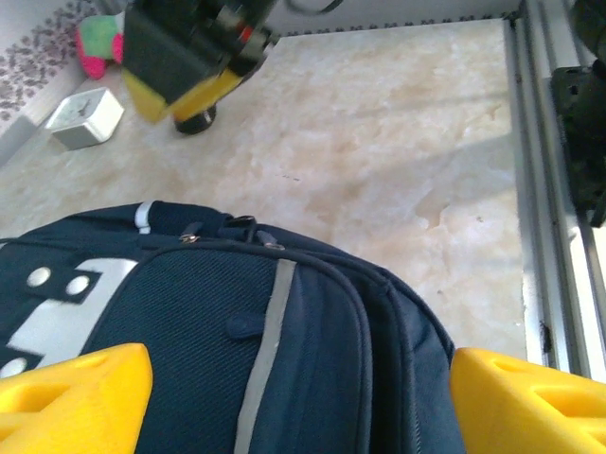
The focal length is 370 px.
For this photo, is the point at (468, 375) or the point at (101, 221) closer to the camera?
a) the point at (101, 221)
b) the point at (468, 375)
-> b
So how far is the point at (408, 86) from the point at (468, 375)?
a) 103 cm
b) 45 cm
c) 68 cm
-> b
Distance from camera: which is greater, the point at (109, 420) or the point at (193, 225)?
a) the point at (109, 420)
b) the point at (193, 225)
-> b
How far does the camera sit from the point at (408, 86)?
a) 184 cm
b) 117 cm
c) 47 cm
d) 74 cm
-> c
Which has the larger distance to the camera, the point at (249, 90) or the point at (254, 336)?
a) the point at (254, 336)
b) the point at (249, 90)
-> b
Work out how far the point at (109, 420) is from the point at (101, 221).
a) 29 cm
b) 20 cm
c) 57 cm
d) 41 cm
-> a
